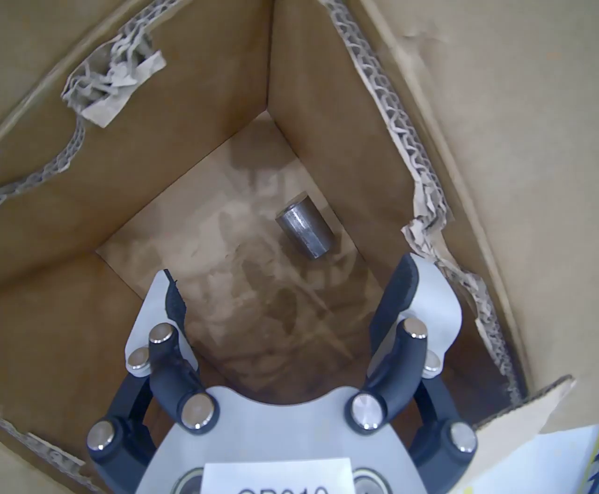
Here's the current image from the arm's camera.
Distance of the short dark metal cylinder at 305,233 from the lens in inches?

7.9 inches

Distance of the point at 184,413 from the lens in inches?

2.1 inches

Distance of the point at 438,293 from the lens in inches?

3.2 inches

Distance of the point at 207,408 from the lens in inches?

2.2 inches

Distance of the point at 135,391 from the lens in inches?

2.9 inches

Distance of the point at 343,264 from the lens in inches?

9.7 inches

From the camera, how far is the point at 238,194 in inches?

8.8 inches

